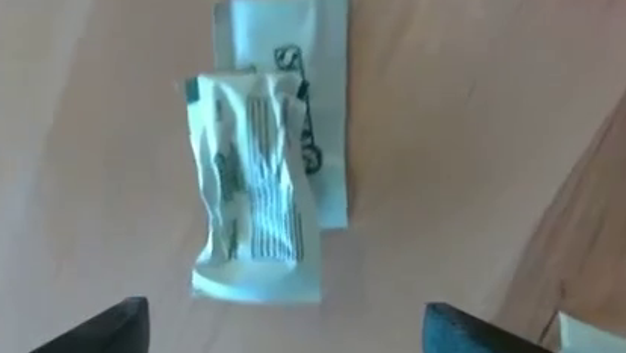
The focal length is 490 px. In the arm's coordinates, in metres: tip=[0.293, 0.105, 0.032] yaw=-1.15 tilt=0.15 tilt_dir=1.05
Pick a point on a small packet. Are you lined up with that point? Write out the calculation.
Small packet: pixel (257, 262)
Spot straight below the gripper: (295, 289)
Offset right in the picture ~ -0.011 m
Offset up in the picture ~ 0.008 m
Picture right, in the arm's axes = (cos(yaw), sin(yaw)) = (cos(-1.15), sin(-1.15)) = (0.408, -0.913)
Picture up, in the arm's axes = (-sin(yaw), cos(yaw)) = (0.913, 0.408)
Move = offset right * picture right + offset up * picture up = -0.011 * (0.408, -0.913) + 0.008 * (0.913, 0.408) = (0.003, 0.013) m
New position = tip + move = (0.293, 0.105) + (0.003, 0.013) = (0.296, 0.118) m
Distance to move = sqrt(0.003**2 + 0.013**2) = 0.013 m
Lined up (within 0.02 m)? 0.013 < 0.02, so yes
